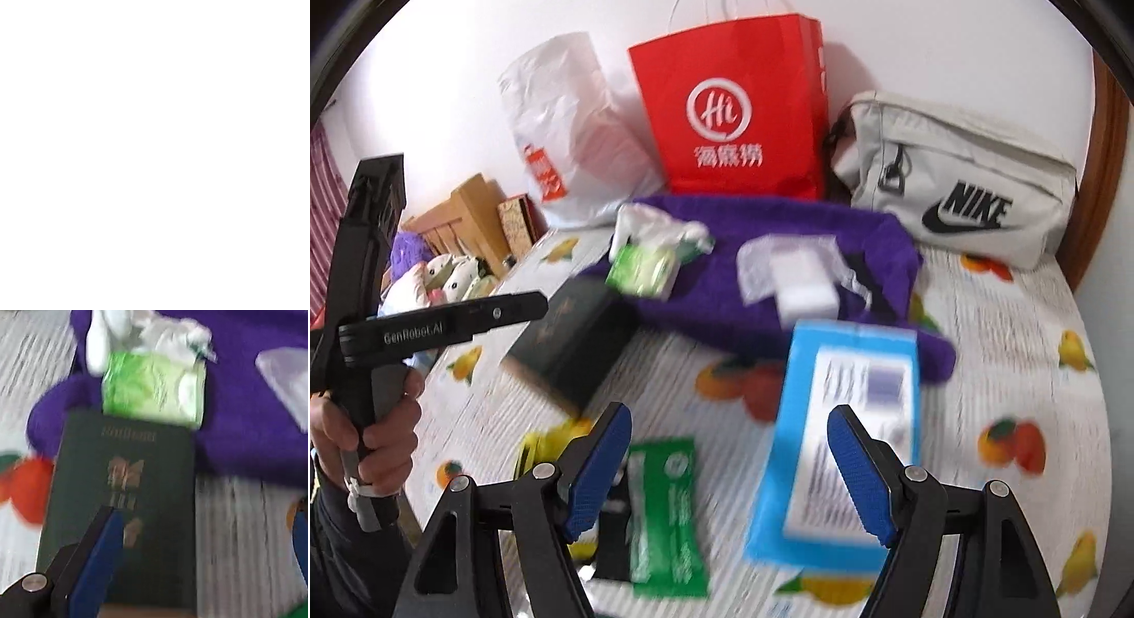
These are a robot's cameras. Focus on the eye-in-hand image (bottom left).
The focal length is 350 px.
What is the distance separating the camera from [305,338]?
1.197 feet

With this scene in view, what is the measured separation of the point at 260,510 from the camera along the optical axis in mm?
254

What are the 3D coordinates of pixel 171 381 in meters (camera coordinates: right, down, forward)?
(0.013, -0.061, 0.254)

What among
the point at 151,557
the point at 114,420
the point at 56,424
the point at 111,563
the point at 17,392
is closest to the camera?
the point at 111,563

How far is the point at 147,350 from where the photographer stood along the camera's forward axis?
261 mm

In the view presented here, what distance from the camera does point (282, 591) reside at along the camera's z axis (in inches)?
8.83

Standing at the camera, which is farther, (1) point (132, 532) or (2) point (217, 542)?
(2) point (217, 542)

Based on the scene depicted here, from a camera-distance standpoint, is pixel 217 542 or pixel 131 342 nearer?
pixel 217 542

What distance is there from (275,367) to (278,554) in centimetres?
16.8

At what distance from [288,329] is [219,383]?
5.32 inches

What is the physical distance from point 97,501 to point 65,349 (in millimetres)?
191

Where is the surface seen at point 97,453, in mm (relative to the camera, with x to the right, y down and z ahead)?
(-31, -5, 188)

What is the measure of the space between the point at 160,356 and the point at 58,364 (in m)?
0.10

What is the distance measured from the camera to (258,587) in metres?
0.23

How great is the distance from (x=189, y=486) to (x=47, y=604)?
12.1cm

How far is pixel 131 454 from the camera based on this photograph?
19.0 cm

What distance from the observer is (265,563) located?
0.768ft

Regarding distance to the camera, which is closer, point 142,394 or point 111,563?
point 111,563

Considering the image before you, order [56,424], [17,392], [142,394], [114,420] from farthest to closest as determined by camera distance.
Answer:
1. [17,392]
2. [142,394]
3. [56,424]
4. [114,420]

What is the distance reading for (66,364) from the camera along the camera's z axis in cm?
30.0

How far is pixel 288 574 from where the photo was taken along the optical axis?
0.23 meters

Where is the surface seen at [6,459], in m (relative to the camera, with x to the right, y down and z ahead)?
(-0.110, -0.001, 0.244)

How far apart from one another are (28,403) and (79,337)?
68 millimetres
